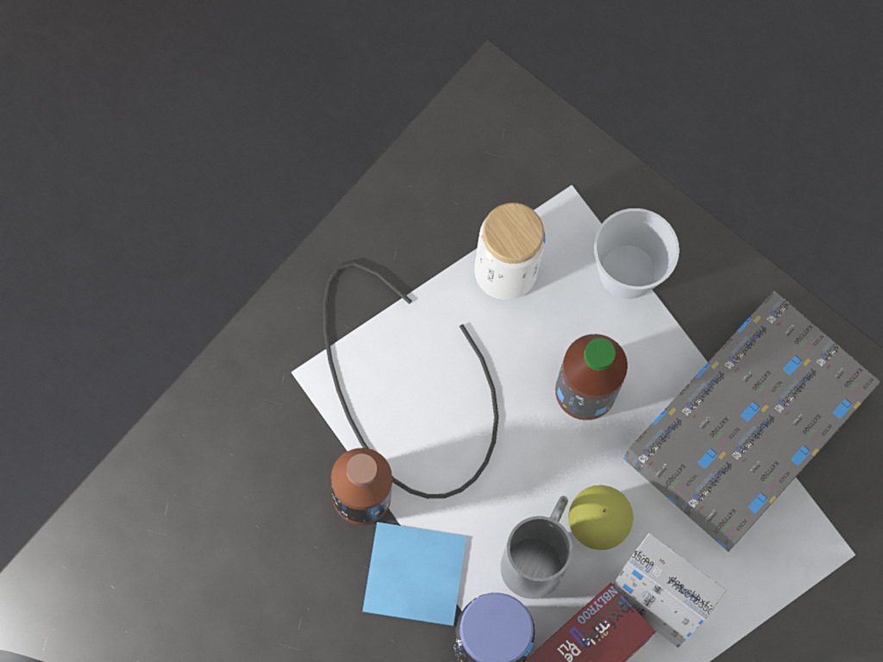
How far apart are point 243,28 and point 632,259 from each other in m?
1.278

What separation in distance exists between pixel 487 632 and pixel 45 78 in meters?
1.603

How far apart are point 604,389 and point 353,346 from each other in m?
0.288

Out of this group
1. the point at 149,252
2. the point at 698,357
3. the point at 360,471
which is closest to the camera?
the point at 360,471

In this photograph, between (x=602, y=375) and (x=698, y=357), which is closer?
(x=602, y=375)

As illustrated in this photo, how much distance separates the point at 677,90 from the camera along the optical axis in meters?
3.435

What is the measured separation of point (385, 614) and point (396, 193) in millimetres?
463

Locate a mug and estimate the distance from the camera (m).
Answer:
(537, 554), 2.250 m

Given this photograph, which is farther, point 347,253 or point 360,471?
point 347,253

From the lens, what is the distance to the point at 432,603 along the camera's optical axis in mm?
2232

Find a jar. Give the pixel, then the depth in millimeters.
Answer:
(494, 630), 2126 millimeters

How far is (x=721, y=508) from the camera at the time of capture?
2.226 m

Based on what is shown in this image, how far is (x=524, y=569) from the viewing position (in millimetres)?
2245

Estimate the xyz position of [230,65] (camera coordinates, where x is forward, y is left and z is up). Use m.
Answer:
(3.421, 0.334, 0.420)

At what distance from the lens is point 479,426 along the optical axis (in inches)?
90.21

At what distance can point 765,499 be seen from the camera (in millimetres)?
2230

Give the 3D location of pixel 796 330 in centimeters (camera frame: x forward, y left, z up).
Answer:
(228.3, -37.5, 0.0)

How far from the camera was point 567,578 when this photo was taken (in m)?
2.248

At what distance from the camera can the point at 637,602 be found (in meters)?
2.182
